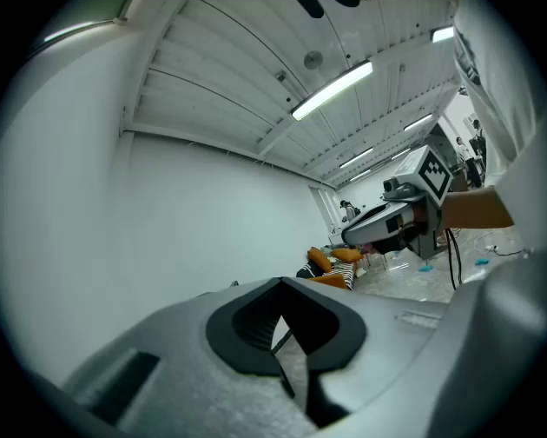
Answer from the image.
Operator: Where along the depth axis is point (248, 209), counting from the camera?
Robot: Around 1.81 m.
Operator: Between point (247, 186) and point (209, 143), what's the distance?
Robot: Around 0.83 m.
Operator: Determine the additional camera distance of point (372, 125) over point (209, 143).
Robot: Around 0.71 m.
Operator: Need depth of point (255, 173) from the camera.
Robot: Around 2.27 m.
